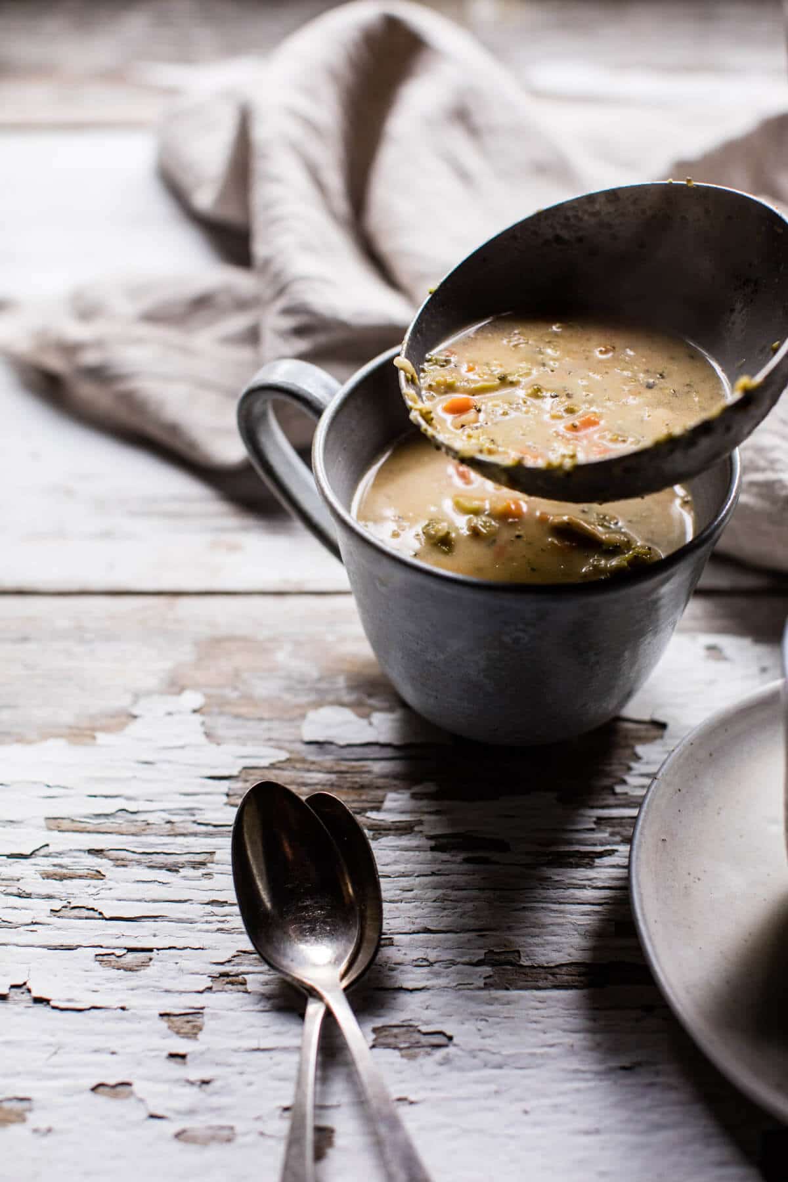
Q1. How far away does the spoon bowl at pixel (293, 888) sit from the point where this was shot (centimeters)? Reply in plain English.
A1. The camera is 39.1 centimeters from the spoon bowl at pixel (293, 888).

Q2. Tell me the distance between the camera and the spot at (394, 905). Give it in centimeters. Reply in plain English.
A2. 40.1 centimeters.

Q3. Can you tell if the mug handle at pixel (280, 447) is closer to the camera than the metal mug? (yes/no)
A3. No.

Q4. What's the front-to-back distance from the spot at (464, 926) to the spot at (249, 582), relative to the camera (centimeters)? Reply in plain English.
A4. It's 10.2 centimeters farther away.

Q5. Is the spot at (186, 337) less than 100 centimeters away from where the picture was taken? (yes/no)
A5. Yes.

